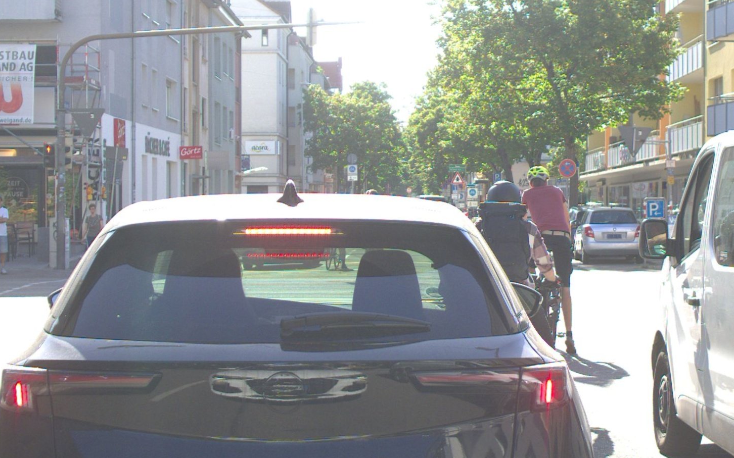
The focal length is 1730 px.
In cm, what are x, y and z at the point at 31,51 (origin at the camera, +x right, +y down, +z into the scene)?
(-862, -452, 4470)

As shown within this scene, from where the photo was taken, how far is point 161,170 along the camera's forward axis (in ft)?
181

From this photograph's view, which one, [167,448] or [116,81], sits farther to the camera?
[116,81]

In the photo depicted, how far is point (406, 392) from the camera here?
14.8ft

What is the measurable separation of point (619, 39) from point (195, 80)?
17.3m

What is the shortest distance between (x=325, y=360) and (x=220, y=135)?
67698mm

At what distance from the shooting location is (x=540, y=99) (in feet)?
201

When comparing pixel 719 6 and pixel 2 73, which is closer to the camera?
pixel 2 73

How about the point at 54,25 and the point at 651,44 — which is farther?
the point at 651,44

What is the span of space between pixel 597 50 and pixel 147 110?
13.6 meters

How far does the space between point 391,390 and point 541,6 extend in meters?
49.7

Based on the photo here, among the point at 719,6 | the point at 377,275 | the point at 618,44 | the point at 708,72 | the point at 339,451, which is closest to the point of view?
the point at 339,451

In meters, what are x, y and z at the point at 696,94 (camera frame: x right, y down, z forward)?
(11.16, -4.54, 58.46)

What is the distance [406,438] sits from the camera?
4.50m

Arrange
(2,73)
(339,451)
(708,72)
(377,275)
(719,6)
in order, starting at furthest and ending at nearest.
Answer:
1. (708,72)
2. (719,6)
3. (2,73)
4. (377,275)
5. (339,451)

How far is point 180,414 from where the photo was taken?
454cm

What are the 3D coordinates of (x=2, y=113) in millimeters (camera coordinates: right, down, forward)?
(-9349, -2954, 44678)

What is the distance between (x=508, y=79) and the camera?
192 feet

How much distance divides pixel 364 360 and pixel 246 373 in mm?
344

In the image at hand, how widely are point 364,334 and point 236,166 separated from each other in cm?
7291

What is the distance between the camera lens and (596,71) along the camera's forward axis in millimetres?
52815

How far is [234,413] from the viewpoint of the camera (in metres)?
4.50

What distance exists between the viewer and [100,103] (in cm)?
4707
